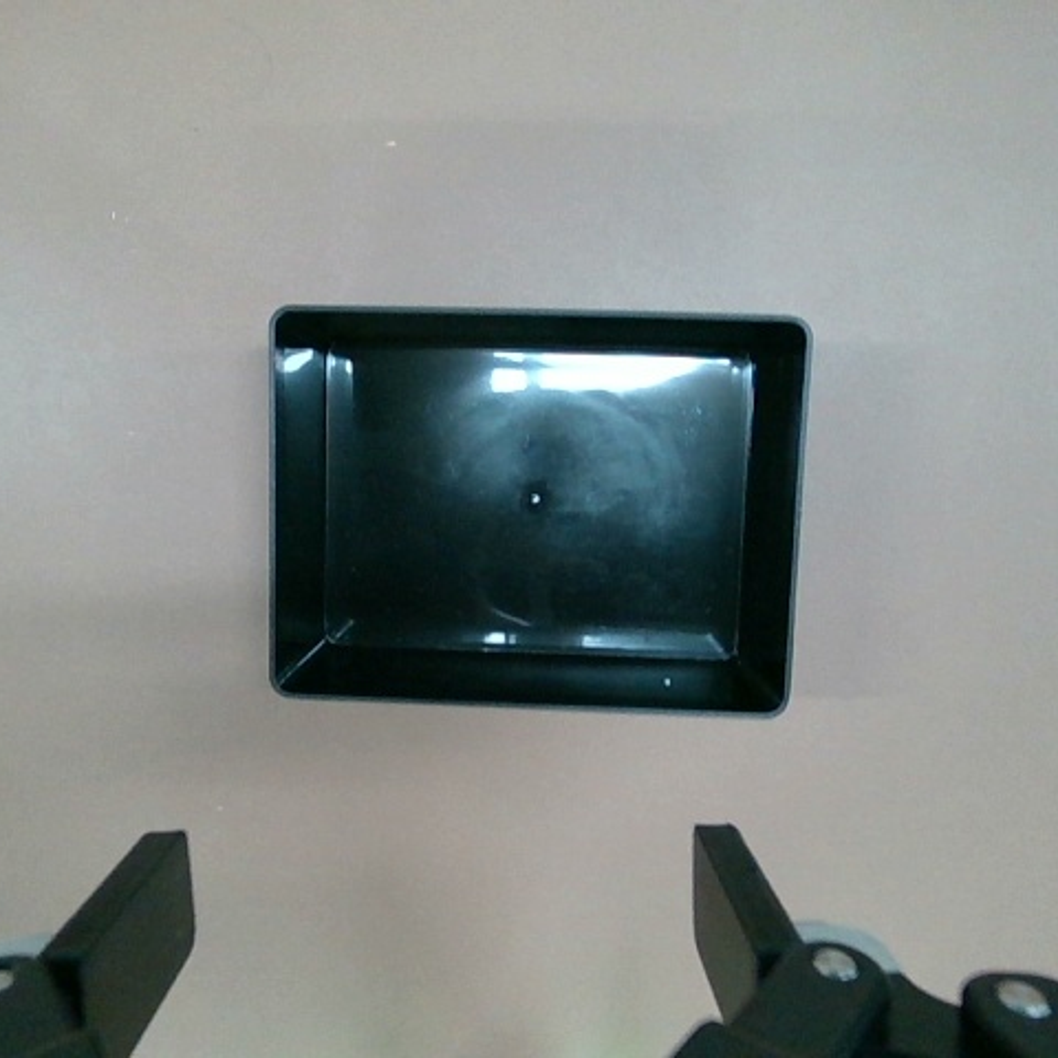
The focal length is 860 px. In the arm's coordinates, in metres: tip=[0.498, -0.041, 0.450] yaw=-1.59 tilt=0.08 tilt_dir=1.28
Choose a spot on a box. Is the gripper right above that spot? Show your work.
Box: at (536, 516)
Going straight down, the gripper lands at: (528, 556)
Gap right in the picture ≈ 0.006 m
Gap up in the picture ≈ 0.028 m
Picture right, in the arm's axes = (cos(yaw), sin(yaw)) = (cos(-1.59), sin(-1.59)) = (-0.019, -1.000)
Picture up, in the arm's axes = (-sin(yaw), cos(yaw)) = (1.000, -0.019)
Move = gap right × picture right + gap up × picture up = 0.006 × (-0.019, -1.000) + 0.028 × (1.000, -0.019) = (0.028, -0.007) m
Goal = tip + move = (0.498, -0.041) + (0.028, -0.007) = (0.526, -0.048) m
Distance to move = √(0.028² + (-0.007)²) = 0.029 m
Lined up (within 0.02 m)? 0.029 ≥ 0.02, so no
